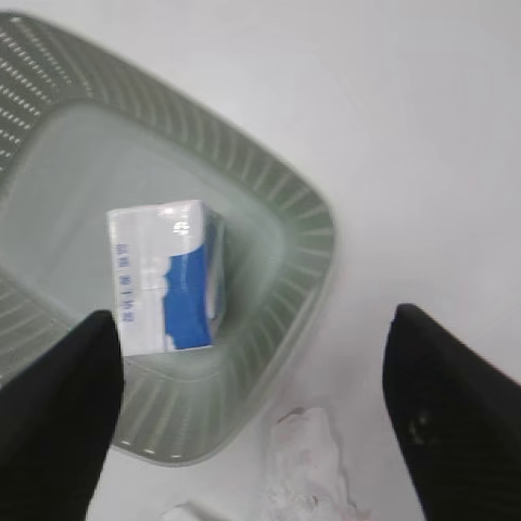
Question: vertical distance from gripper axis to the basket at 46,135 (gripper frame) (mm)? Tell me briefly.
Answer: Shift 3 mm up to line up.

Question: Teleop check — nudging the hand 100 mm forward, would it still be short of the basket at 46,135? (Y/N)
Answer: Y

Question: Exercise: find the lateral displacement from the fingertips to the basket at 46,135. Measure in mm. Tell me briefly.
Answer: Should be 114 mm to the left.

